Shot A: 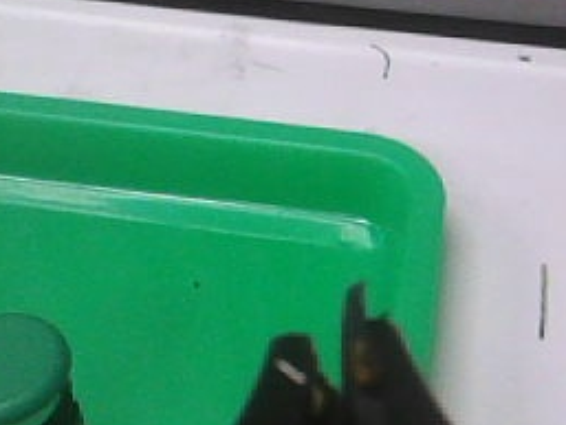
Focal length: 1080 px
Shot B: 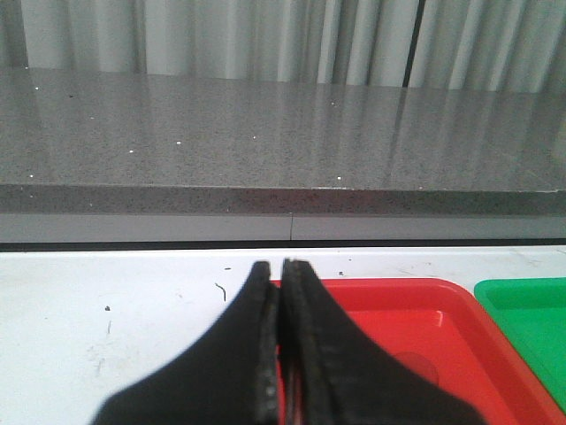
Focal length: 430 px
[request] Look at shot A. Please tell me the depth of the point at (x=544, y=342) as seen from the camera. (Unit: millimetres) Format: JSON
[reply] {"estimate_mm": 414}
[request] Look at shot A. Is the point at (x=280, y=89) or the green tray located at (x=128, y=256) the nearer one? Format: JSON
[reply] {"estimate": "green tray located at (x=128, y=256)"}
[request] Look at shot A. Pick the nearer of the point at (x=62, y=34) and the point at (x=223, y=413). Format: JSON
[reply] {"estimate": "point at (x=223, y=413)"}
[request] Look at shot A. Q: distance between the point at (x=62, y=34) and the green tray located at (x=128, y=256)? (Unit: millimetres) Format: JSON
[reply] {"estimate_mm": 170}
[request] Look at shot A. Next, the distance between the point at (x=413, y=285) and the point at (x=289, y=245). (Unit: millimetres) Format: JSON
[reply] {"estimate_mm": 69}
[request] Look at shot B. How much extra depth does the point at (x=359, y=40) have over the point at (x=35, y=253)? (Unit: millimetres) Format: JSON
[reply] {"estimate_mm": 588}
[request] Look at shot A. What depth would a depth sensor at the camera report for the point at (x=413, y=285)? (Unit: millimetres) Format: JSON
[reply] {"estimate_mm": 398}
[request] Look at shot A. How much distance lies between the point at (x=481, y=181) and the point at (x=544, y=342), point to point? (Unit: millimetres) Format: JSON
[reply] {"estimate_mm": 88}
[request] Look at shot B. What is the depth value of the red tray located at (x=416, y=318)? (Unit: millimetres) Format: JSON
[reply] {"estimate_mm": 497}
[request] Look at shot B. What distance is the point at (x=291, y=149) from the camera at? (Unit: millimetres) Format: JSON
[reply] {"estimate_mm": 698}
